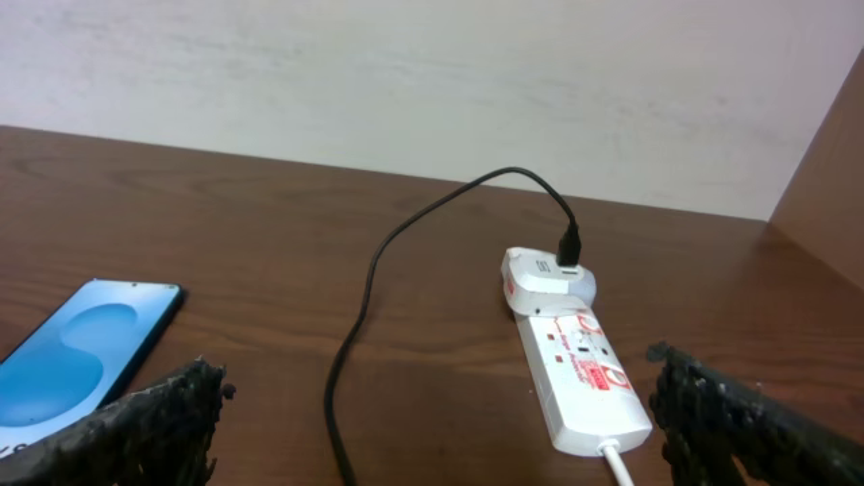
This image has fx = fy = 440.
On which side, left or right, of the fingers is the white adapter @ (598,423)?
Right, judging by the image.
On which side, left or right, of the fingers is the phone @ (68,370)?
Left, judging by the image.
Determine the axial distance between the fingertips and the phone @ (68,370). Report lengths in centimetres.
About 13.3 centimetres, forward only.
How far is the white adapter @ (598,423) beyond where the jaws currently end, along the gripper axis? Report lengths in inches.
About 4.7 inches.
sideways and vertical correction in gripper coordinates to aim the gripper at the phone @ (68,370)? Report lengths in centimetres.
The alignment correction needed for the phone @ (68,370) in the gripper frame is 21.9 centimetres left and 11.0 centimetres down.
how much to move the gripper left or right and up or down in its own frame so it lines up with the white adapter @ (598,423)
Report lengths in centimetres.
It's 10.0 centimetres right and 13.4 centimetres down in the gripper's frame.
